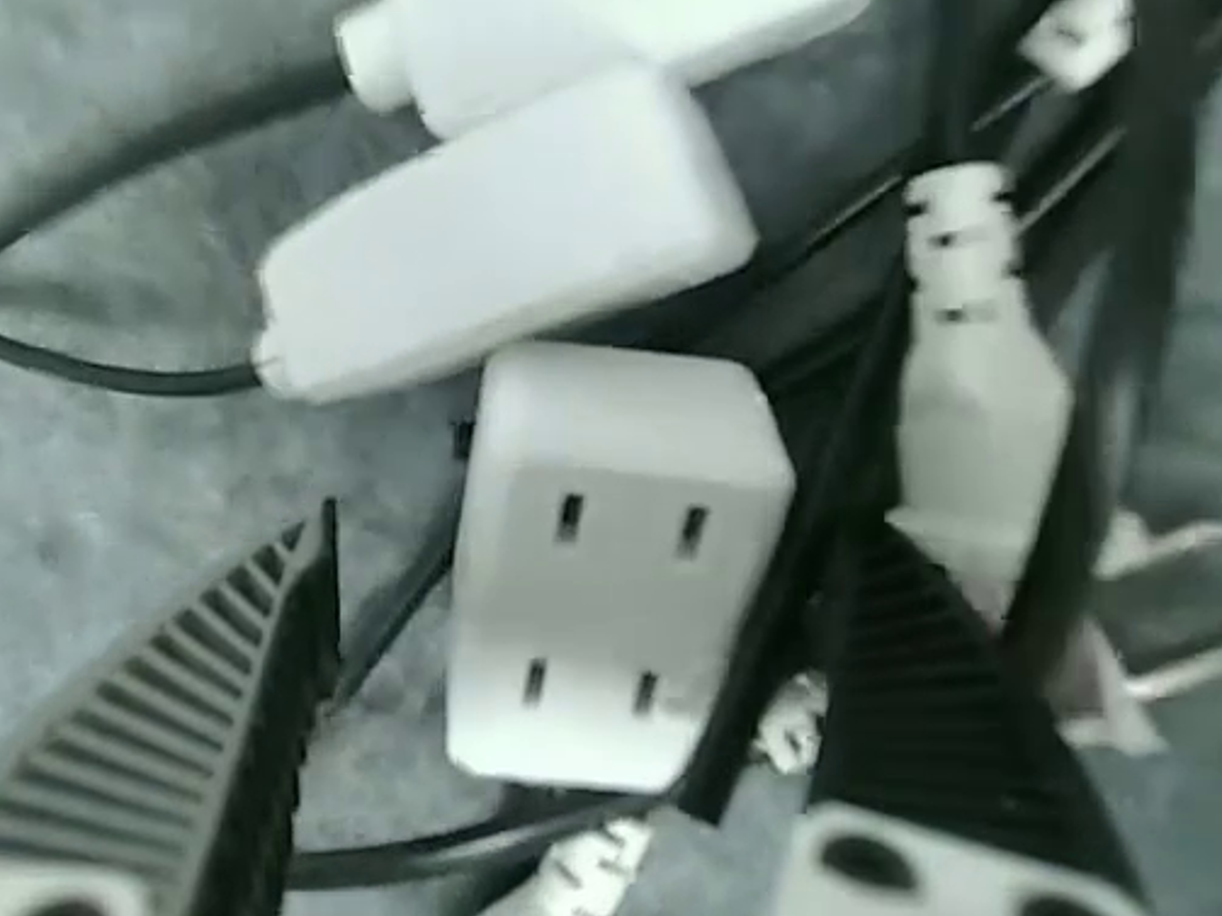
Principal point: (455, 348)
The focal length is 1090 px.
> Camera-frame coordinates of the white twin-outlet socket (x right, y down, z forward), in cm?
1.7, 2.2, 11.6
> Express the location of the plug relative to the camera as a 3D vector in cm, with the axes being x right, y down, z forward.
5.5, 0.5, 11.5
